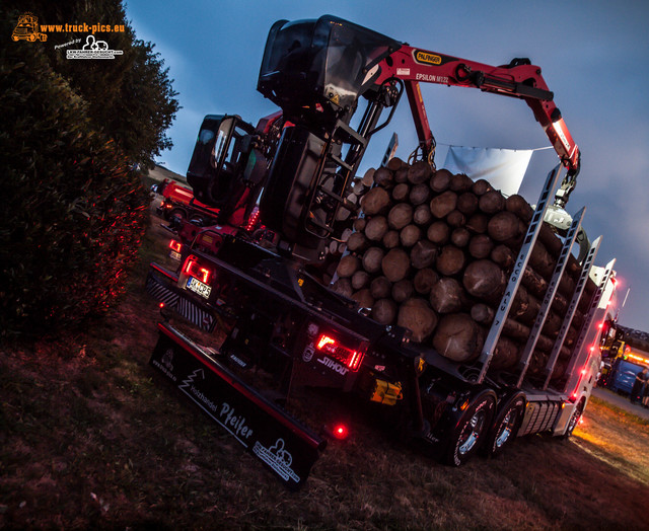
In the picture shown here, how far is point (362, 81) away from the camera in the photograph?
3363 mm

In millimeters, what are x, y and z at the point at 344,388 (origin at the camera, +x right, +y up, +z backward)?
(149, -926, -3090)

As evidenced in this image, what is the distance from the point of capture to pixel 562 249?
569 cm

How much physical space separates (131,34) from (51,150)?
11637mm

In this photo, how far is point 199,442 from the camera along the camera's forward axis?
2.99 m

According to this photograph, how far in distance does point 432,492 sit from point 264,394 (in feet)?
6.06

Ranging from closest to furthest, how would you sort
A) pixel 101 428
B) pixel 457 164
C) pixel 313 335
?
1. pixel 101 428
2. pixel 313 335
3. pixel 457 164

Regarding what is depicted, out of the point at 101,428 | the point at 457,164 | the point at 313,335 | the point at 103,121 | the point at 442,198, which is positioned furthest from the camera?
the point at 103,121

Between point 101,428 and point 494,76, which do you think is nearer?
point 101,428

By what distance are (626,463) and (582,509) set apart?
4.27 metres

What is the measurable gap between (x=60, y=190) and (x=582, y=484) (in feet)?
22.7

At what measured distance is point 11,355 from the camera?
2.94 m

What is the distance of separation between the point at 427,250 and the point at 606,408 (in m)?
16.4

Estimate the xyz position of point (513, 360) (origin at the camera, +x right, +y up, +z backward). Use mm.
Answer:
(2503, -1255, -5441)

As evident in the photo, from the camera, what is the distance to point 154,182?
44.3 m

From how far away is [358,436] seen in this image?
4355 millimetres

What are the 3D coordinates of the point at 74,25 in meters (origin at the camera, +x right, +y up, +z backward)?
(-5.70, 5.46, -9.37)

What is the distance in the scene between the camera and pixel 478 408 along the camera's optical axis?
438 centimetres

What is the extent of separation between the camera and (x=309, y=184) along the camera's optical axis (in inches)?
124

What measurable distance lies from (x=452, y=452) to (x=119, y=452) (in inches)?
125

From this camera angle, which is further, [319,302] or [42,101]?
[319,302]

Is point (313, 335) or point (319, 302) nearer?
point (313, 335)

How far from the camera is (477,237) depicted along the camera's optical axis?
4785 millimetres
